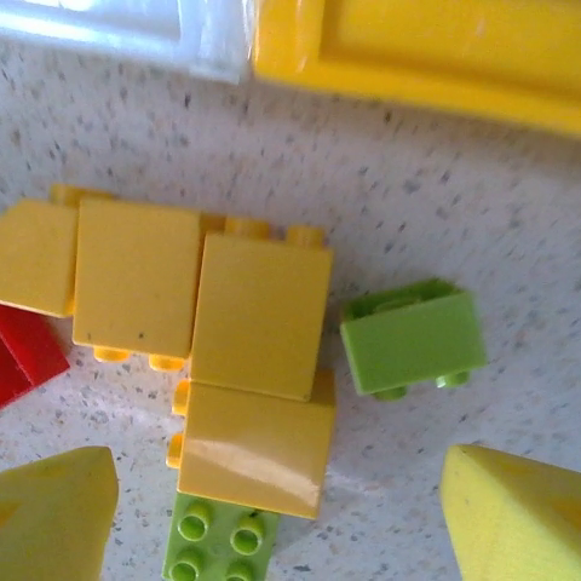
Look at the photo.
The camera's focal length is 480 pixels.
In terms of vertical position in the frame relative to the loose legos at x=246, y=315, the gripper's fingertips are further down.
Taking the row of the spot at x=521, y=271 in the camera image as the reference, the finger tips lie below it.
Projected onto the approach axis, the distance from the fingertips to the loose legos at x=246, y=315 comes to 3.5 cm.
